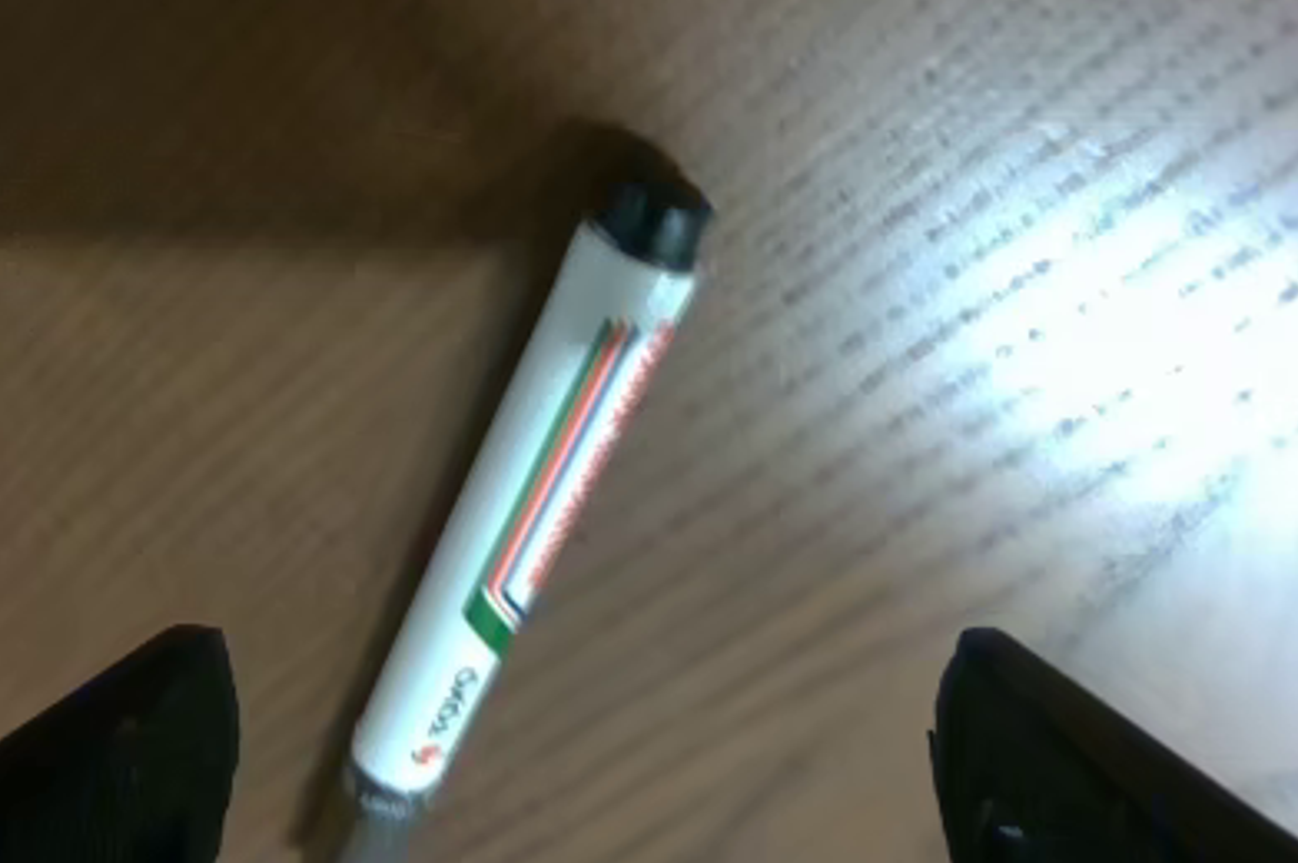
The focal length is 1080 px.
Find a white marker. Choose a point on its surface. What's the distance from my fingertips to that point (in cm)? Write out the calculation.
Where the fingertips would meet: pixel (565, 685), depth ≈ 9.5 cm
White marker: pixel (622, 287), depth ≈ 12.8 cm
Ahead = object depth - fingertip depth = 12.8 - 9.5 = 3.3 cm
Right of the fingertips ≈ 0.6 cm
Down from the fingertips ≈ -3.6 cm
Total distance = √(ahead² + right² + down²) = √(3.3² + 0.6² + (-3.6)²) = 4.9 cm
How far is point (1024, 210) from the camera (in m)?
0.139
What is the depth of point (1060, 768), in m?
0.071
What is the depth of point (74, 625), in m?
0.170
